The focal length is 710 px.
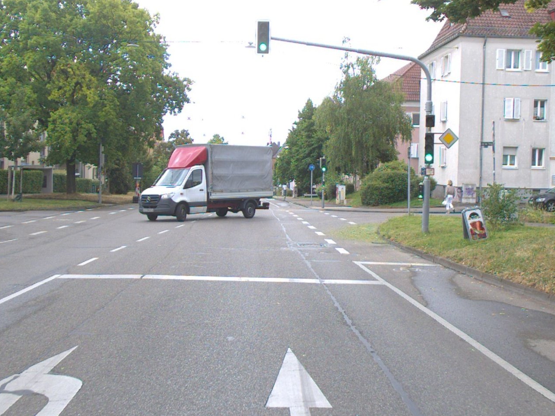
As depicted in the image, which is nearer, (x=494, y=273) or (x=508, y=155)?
(x=494, y=273)

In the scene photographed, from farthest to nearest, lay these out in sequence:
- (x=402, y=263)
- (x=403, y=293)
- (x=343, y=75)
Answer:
(x=343, y=75)
(x=402, y=263)
(x=403, y=293)

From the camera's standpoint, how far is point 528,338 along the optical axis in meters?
7.65

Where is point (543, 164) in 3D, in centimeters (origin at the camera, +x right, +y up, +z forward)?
(1686, 259, 4461)

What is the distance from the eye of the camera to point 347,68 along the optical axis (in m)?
54.7

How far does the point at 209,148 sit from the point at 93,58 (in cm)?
1890

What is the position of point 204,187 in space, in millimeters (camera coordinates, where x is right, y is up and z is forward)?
(-3122, 847, 30366)

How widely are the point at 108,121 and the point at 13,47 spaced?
7.11 m

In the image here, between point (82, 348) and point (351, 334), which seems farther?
point (351, 334)

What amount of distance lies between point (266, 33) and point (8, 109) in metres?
29.6

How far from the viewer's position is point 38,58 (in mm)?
41433

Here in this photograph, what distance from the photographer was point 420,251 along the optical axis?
18310 millimetres

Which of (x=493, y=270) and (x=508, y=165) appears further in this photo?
(x=508, y=165)

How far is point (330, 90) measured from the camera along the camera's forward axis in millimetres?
57381

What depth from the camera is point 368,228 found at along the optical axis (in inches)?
1059

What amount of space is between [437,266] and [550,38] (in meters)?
5.12

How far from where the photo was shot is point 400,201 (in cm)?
4413

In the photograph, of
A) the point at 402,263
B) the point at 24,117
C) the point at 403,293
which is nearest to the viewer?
the point at 403,293

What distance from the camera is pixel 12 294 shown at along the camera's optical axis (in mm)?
10317

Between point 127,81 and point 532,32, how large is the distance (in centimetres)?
3642

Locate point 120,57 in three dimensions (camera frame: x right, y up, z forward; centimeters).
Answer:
(-944, 870, 4254)

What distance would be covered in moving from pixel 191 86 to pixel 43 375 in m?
47.1

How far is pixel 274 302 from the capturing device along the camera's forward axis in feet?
32.4
